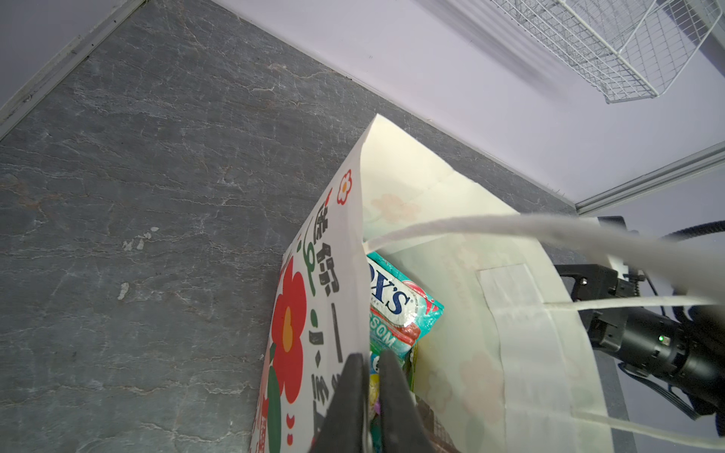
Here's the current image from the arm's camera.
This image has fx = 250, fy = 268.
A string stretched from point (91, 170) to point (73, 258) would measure 9.8 cm.
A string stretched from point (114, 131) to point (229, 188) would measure 14.6 cm.
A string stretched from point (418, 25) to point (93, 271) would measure 59.3 cm.
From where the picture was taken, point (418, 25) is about 48.2 cm away.
